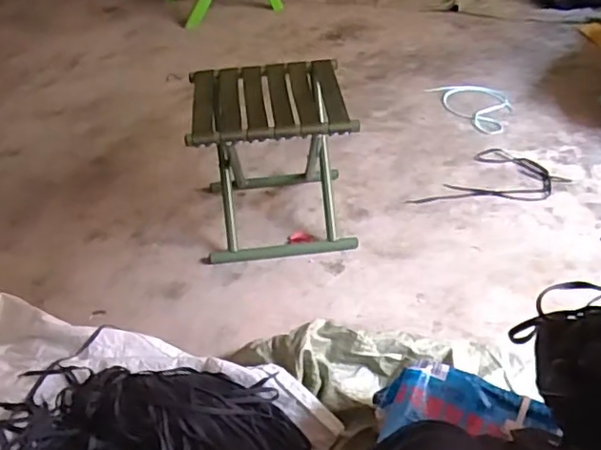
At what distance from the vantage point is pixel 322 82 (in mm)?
1157

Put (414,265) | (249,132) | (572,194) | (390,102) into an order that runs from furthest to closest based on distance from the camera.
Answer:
(390,102) → (572,194) → (414,265) → (249,132)

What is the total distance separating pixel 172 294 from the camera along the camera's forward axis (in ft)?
3.859

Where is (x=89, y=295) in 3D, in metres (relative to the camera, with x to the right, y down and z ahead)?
(-0.421, 0.140, 1.173)

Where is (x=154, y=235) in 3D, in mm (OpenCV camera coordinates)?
(-322, 22, 1295)

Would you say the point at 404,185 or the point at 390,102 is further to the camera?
the point at 390,102

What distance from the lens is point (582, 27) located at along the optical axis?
204.2 centimetres

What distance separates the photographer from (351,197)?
1.385m

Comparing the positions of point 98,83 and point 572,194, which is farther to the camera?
point 98,83

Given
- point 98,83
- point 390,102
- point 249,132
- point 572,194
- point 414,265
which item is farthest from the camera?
point 98,83

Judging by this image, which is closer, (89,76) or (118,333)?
(118,333)

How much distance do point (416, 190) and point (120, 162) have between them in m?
0.740

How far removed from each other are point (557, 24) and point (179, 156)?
57.20 inches

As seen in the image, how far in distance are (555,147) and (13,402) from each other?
1319 millimetres

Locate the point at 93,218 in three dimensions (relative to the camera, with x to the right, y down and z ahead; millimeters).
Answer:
(-473, -14, 1348)

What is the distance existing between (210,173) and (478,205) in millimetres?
644

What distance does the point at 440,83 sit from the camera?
1.760m

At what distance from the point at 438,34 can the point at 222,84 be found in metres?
1.147

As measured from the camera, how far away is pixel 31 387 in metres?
0.978

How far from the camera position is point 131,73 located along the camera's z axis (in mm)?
2077

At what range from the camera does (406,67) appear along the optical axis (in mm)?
1865

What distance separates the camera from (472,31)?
205.3cm

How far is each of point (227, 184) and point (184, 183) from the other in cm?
25.1
